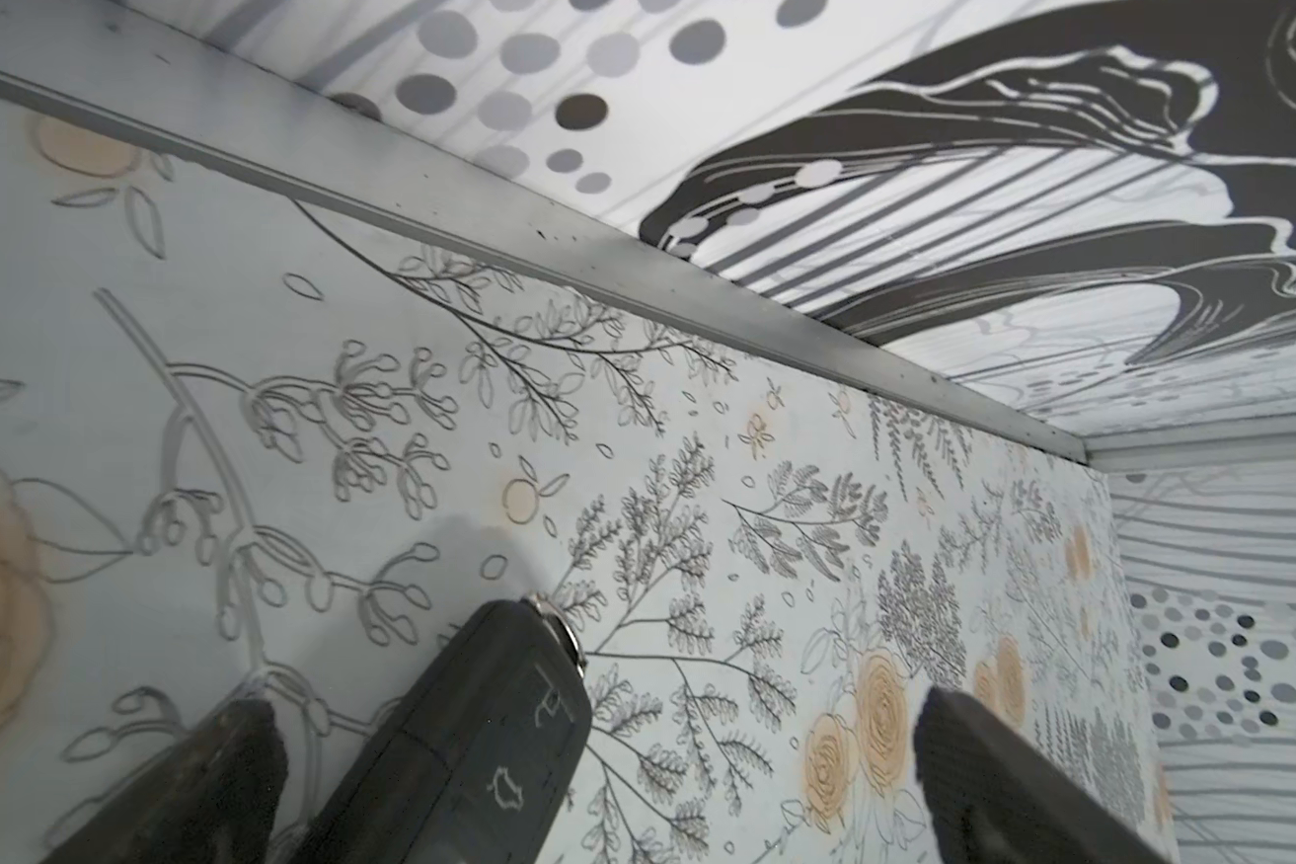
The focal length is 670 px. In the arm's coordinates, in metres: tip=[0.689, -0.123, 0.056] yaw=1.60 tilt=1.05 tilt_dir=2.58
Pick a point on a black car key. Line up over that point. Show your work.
Black car key: pixel (479, 784)
Spot straight below the gripper: (436, 694)
Error right in the picture ≈ -0.001 m
Error up in the picture ≈ -0.011 m
Picture right, in the arm's axes = (cos(yaw), sin(yaw)) = (cos(1.60), sin(1.60)) = (-0.029, 1.000)
Picture up, in the arm's axes = (-sin(yaw), cos(yaw)) = (-1.000, -0.029)
Move = error right × picture right + error up × picture up = -0.001 × (-0.029, 1.000) + (-0.011) × (-1.000, -0.029) = (0.011, -0.001) m
Target = tip + move = (0.689, -0.123) + (0.011, -0.001) = (0.700, -0.124) m
Length of the move = √(0.011² + (-0.001)²) = 0.011 m
Lined up before the move (within 0.02 m)? 0.011 < 0.02, so yes
